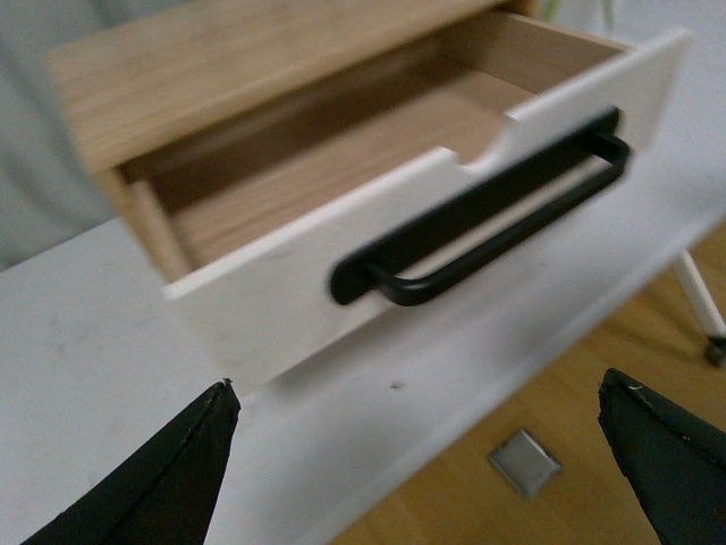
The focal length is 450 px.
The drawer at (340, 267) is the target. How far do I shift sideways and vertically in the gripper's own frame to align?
left by 0.7 in and down by 1.2 in
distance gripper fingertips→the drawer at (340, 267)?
roughly 4.4 in
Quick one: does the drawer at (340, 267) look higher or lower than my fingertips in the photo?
higher
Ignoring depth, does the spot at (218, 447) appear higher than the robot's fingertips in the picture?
no
